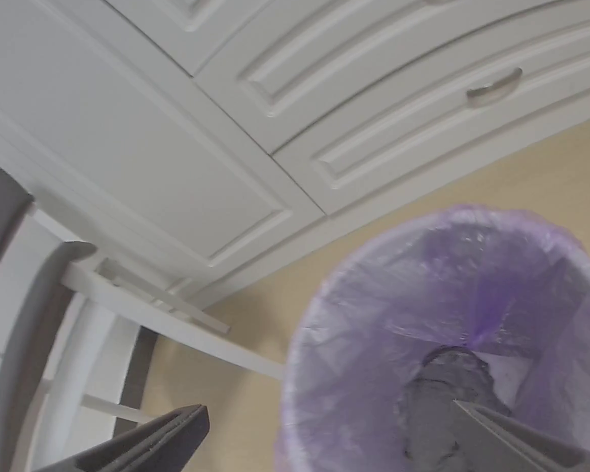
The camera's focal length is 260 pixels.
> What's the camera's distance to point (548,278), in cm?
11.8 centimetres
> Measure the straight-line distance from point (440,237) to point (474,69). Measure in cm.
35.8 centimetres
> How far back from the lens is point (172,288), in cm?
79.9 centimetres
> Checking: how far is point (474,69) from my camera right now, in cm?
33.3 centimetres
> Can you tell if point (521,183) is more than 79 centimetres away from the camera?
No
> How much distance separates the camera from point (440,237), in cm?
17.9 centimetres
